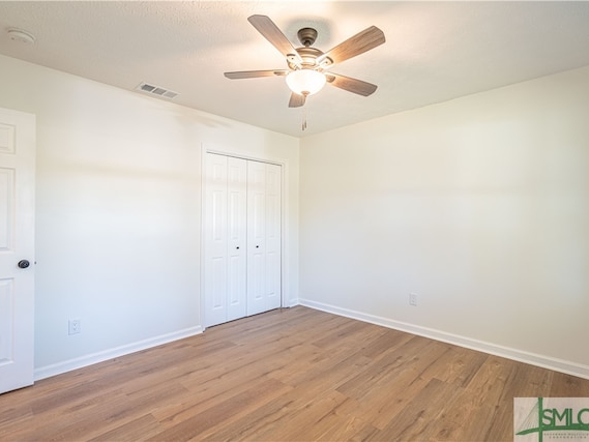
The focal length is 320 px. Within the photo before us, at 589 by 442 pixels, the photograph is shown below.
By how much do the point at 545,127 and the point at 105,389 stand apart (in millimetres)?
4066

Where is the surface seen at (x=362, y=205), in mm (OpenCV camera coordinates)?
(835, -189, 3909)

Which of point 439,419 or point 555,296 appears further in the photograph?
point 555,296

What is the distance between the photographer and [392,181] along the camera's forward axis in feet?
12.0

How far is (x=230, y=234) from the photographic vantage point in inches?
152

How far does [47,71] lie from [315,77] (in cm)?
219

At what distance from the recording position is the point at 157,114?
10.2 ft

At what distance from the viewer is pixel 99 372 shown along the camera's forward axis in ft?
8.40

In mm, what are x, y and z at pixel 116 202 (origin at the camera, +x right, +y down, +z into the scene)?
(-1617, -168, 2845)

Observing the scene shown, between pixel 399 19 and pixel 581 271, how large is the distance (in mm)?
2401

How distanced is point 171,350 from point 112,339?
0.53m

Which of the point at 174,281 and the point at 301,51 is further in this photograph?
the point at 174,281

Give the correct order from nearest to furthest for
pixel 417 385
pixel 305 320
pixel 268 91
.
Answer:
pixel 417 385
pixel 268 91
pixel 305 320

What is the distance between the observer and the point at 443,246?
328 cm

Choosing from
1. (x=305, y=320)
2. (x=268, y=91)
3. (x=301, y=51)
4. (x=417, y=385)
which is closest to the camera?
(x=301, y=51)

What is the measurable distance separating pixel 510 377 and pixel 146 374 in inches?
114

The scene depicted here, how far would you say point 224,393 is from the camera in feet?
7.46

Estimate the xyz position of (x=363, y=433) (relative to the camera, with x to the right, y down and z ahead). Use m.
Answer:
(0.41, 1.26, 1.89)

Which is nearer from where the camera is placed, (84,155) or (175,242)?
(84,155)

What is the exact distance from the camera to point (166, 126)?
10.4 feet

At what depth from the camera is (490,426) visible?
1947 mm

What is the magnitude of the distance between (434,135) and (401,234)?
1107mm

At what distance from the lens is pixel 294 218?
15.1 ft
